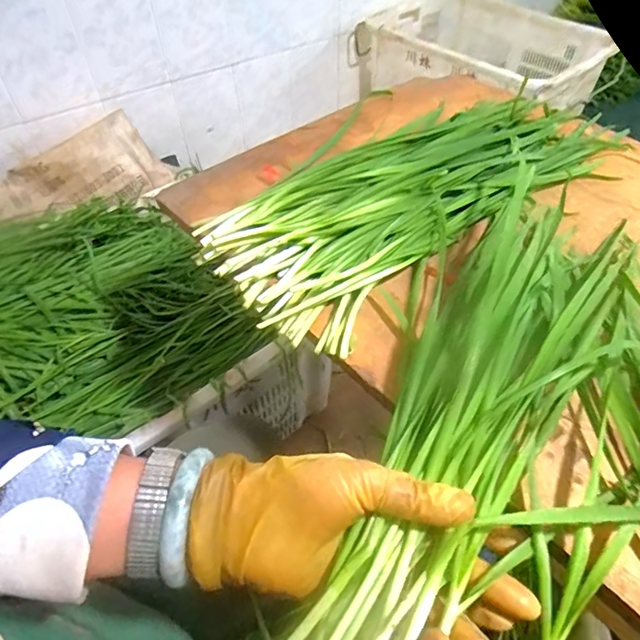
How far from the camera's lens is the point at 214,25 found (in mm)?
1302

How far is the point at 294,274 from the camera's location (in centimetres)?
38.7

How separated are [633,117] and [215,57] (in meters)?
1.687

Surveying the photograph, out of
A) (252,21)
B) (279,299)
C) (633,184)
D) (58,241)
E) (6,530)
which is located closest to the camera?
(6,530)

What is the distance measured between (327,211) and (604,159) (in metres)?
0.322

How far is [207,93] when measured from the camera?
139.9 cm

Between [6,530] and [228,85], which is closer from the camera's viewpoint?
[6,530]

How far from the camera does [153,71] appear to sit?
4.168 ft

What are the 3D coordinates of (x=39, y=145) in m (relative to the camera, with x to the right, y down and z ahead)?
(-0.741, -0.461, 1.265)

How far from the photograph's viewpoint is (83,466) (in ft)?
0.802

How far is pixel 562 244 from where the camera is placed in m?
0.425

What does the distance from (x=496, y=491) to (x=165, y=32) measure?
137.9 centimetres

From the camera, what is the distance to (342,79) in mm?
1702

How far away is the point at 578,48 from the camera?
1.497 meters

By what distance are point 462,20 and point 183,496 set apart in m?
1.939

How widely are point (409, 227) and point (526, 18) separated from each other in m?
1.538

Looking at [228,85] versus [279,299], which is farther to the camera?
[228,85]

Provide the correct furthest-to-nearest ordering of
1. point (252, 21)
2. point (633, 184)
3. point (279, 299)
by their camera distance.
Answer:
1. point (252, 21)
2. point (633, 184)
3. point (279, 299)

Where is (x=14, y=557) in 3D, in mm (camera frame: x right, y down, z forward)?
(-145, 112, 226)

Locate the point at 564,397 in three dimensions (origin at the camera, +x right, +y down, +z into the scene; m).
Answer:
(0.163, 0.052, 0.314)

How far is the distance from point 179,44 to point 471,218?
117.4cm

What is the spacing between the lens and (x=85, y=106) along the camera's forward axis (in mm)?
1245

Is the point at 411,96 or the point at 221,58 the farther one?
the point at 221,58
